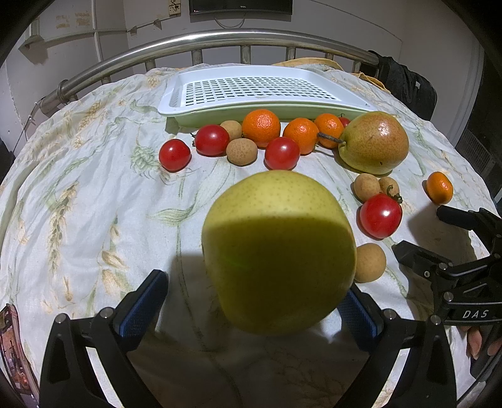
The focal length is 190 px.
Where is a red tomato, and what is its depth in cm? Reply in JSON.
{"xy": [283, 150], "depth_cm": 14.8}
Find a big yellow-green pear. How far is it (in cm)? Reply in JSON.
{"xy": [279, 245], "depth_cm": 6.1}
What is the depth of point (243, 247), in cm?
6.3
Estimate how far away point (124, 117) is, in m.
0.24
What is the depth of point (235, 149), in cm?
15.8
